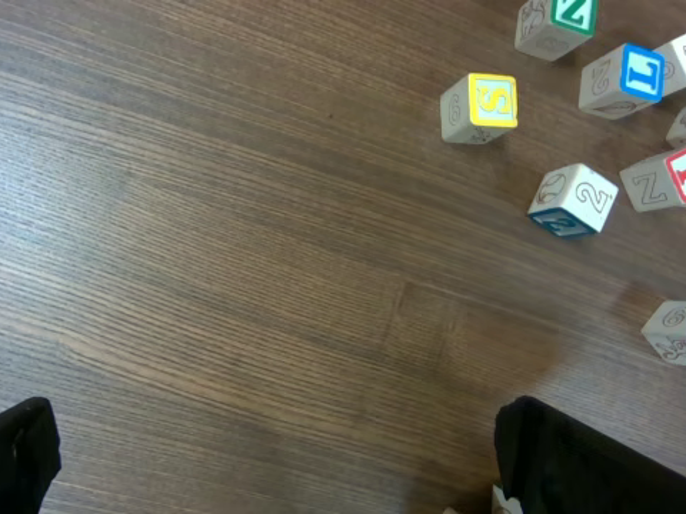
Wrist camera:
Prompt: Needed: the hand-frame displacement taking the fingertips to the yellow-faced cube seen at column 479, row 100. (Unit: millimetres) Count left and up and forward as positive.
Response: -105, 39, 194

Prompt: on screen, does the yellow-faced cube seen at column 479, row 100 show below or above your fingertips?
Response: Above.

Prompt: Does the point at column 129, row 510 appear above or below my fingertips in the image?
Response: Below.

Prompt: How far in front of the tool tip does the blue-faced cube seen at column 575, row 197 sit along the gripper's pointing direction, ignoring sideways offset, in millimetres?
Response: 179

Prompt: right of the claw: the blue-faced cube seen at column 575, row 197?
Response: Yes.

